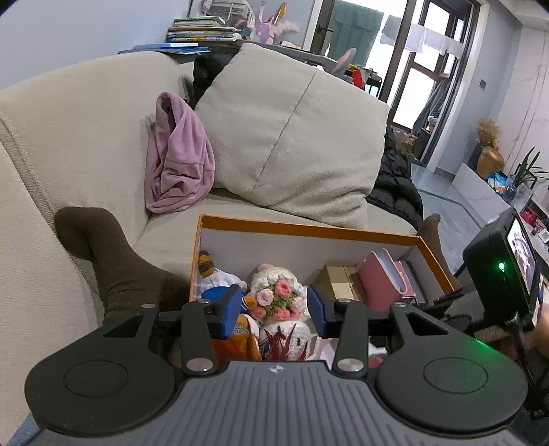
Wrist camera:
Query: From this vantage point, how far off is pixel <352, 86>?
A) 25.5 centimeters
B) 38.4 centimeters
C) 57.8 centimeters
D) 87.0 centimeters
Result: C
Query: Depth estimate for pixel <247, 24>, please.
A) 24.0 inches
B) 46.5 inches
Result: B
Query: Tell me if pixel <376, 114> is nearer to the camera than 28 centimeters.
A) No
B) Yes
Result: A
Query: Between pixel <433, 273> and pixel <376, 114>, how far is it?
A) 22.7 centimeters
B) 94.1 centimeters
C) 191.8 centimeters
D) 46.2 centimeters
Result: D
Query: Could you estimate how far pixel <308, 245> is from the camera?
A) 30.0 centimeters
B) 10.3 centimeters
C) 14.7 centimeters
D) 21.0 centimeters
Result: A
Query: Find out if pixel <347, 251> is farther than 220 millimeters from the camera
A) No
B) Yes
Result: B
